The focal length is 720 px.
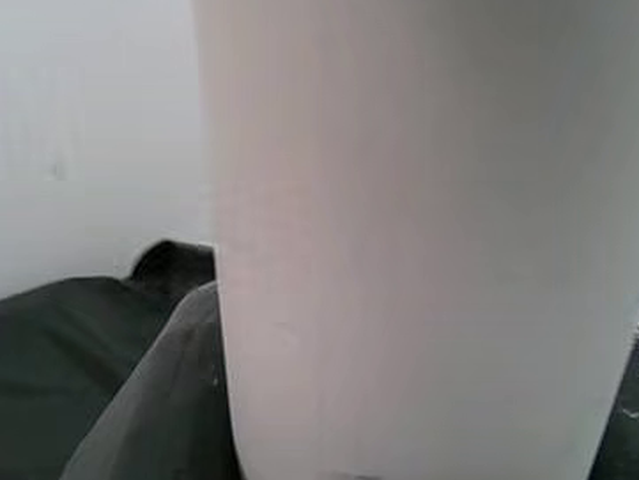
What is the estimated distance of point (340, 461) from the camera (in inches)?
2.21

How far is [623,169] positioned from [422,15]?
21mm

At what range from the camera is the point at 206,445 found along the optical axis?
59mm

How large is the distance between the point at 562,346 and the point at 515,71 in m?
0.021

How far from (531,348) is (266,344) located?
2.0 centimetres

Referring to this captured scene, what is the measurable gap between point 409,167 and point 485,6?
0.50 inches

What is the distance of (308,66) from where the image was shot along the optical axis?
5.5cm

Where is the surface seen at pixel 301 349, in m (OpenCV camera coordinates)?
(-0.001, 0.008, 0.054)

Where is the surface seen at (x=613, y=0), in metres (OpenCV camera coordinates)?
(0.021, -0.017, 0.051)

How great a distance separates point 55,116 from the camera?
24.62 inches

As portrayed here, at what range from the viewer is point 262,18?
56 millimetres

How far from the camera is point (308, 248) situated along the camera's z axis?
0.053 metres

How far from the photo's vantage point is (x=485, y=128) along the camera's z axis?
5.4 centimetres

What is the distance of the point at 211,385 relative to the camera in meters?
0.065

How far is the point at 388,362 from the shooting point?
0.173ft

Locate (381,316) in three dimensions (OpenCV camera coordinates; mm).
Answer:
(5, 6, 52)
